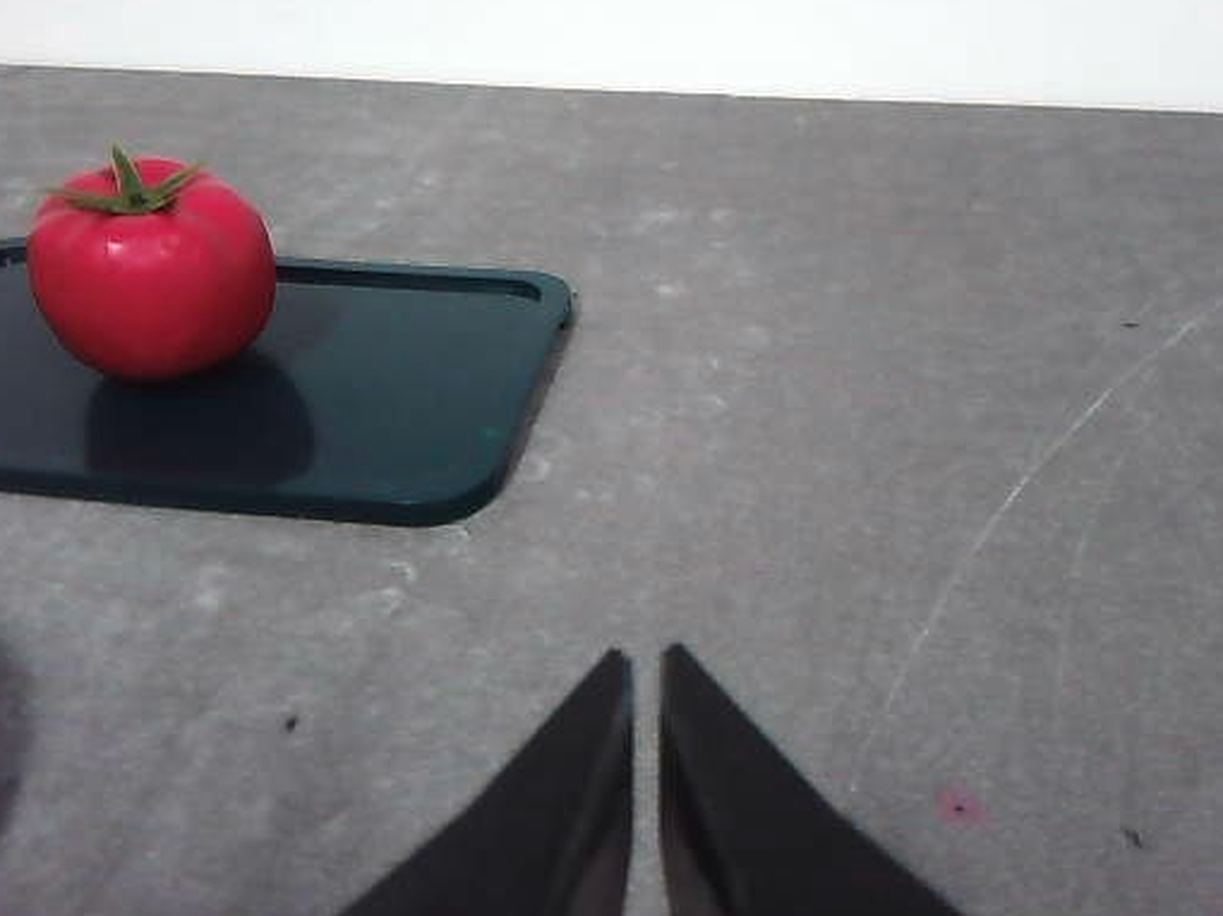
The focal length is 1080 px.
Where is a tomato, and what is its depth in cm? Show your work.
Pixel: (149, 257)
Opposite edges: (56, 335), (246, 201)
Size in pixels = √((246 − 56)² + (335 − 201)²) = 232 px
Physical size ≈ 7.7 cm
Distance = focal length × physical size / size in pixels = 1080 × 7.7 / 232 = 35.8 cm
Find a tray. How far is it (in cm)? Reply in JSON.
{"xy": [377, 404], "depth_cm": 37.9}
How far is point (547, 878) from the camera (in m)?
0.08
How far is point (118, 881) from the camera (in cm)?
22.9
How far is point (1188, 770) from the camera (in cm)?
25.4
